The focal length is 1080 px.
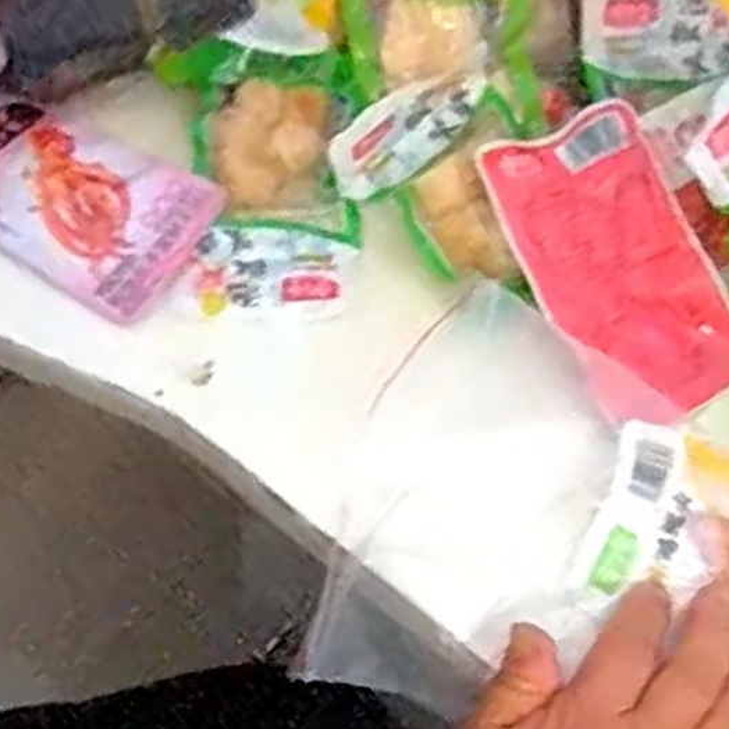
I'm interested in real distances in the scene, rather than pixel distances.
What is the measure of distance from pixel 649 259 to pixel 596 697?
0.192 meters

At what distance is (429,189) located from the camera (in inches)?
18.46

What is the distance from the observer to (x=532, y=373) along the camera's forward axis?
1.439 ft

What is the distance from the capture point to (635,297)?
45.8cm

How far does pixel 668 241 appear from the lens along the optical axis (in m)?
0.463

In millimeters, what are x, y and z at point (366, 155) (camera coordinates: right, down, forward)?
(1, -88, 466)

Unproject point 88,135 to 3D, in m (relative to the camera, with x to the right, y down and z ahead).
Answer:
(-0.124, -0.102, 0.500)

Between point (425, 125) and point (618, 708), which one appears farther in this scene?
point (425, 125)

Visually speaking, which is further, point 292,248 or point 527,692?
point 292,248

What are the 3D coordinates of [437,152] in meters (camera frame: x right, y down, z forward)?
(0.032, -0.092, 0.480)

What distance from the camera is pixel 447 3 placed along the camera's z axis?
1.600 feet

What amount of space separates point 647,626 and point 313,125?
259 millimetres

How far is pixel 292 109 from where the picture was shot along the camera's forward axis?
1.602 ft

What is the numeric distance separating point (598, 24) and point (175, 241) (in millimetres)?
207

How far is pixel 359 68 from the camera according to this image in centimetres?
49.0

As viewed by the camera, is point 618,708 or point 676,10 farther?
point 676,10

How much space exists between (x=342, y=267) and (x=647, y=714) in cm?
22.5

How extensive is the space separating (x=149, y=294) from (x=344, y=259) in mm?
85

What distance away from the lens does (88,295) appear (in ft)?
1.500

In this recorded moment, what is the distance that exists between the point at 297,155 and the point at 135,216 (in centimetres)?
7.6

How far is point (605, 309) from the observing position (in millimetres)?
455
